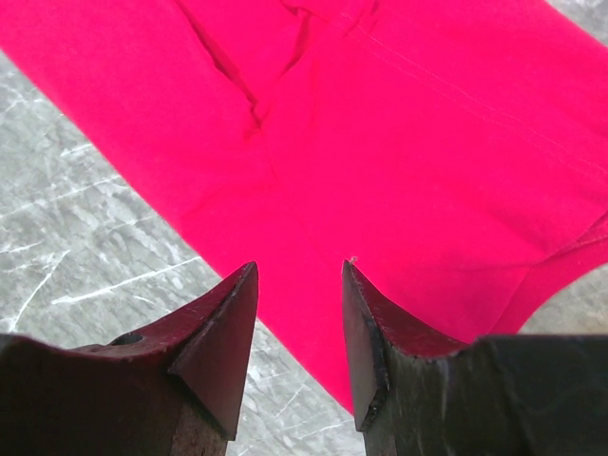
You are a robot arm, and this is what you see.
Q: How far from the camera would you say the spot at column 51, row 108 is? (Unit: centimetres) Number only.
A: 27.6
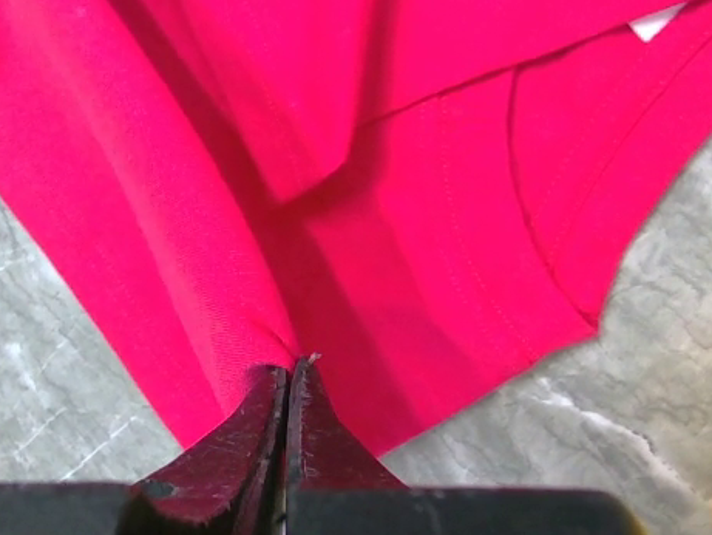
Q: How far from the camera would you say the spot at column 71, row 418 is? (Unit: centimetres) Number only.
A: 24.1
